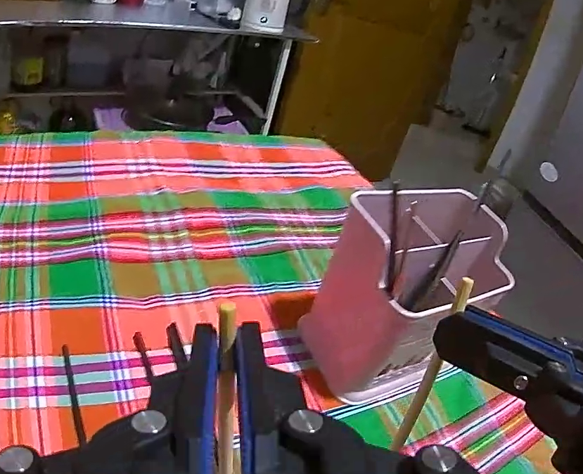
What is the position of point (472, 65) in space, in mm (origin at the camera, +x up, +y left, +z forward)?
(1488, -1667, 3415)

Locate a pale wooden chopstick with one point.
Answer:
(227, 416)

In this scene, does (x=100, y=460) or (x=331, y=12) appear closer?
(x=100, y=460)

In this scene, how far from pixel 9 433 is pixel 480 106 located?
4.168 metres

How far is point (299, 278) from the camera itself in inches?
16.89

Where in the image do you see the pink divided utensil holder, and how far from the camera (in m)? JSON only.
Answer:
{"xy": [364, 318], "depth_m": 0.302}

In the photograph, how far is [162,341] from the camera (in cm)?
32.2

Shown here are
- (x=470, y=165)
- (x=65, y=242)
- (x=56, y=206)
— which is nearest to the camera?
(x=65, y=242)

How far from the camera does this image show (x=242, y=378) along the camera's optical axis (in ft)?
0.310

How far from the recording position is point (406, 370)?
1.135ft

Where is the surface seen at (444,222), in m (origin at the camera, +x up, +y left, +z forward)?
(0.012, -0.141, 0.382)

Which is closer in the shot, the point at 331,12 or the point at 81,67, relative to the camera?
the point at 81,67

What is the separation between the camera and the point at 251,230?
0.454 metres

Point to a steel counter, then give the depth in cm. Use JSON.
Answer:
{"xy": [125, 19], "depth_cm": 104.3}

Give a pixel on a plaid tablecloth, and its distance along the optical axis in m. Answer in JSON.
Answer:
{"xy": [20, 233], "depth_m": 0.348}

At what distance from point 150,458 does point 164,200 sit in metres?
0.400

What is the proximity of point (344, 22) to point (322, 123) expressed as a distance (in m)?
0.441

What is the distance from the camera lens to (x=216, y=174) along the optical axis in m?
0.550

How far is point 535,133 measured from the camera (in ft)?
8.404

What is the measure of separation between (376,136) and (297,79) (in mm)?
628

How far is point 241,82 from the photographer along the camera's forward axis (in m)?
1.664
